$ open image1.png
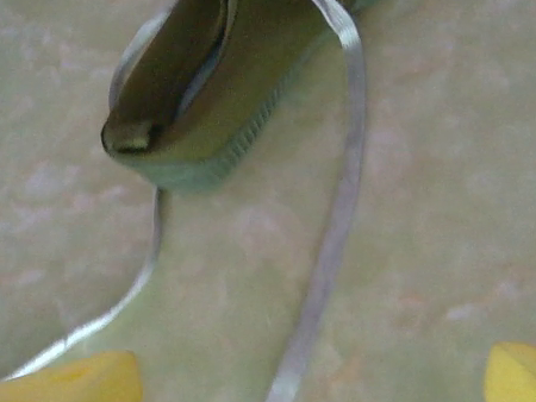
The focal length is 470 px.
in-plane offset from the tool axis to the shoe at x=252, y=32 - Left by 26 mm, up by 46 mm.
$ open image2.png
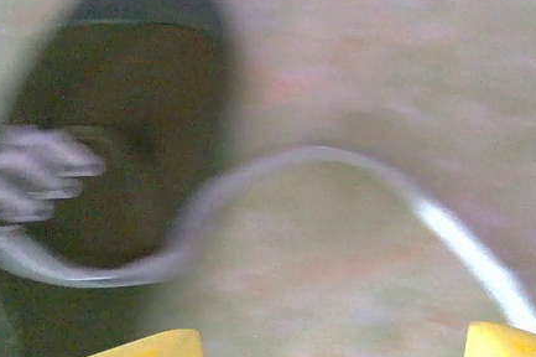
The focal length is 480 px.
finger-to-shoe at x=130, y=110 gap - 140 mm.
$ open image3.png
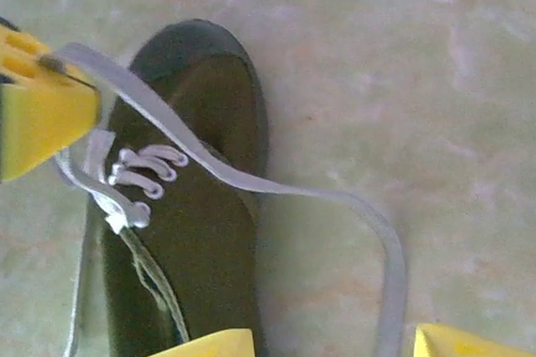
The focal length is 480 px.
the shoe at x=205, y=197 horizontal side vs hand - Left.
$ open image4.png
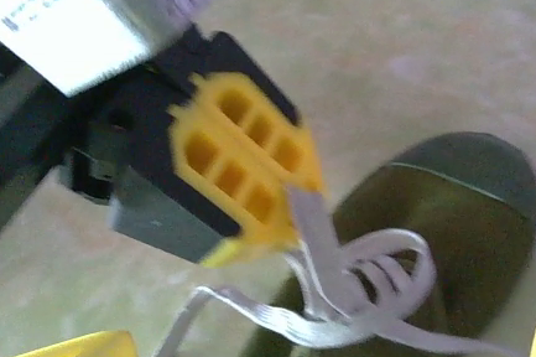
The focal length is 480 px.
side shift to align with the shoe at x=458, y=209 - Right by 66 mm.
